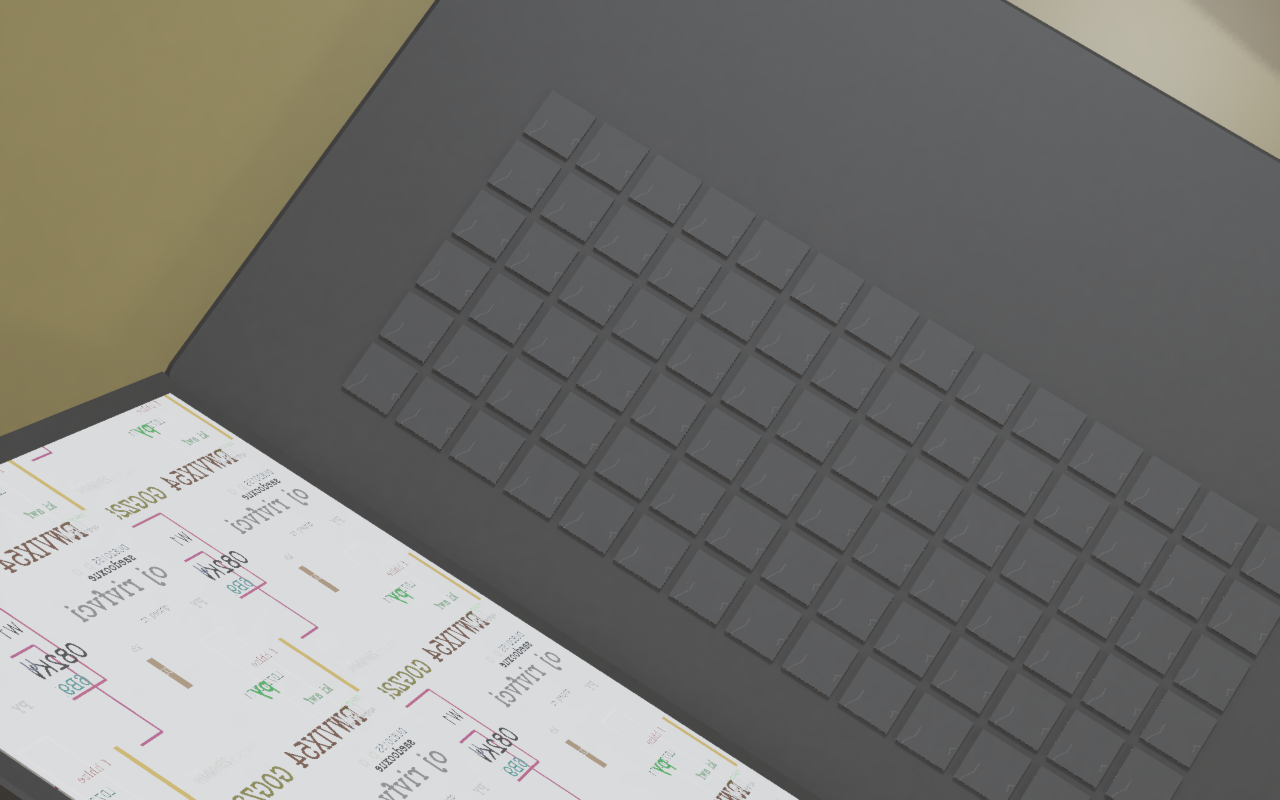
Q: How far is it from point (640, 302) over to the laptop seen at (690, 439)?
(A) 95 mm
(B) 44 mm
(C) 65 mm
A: B
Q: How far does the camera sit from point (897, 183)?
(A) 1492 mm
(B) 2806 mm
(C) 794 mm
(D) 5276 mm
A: C
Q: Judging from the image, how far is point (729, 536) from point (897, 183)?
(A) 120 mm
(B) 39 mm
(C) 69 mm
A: A
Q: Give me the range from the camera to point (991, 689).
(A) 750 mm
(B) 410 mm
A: A
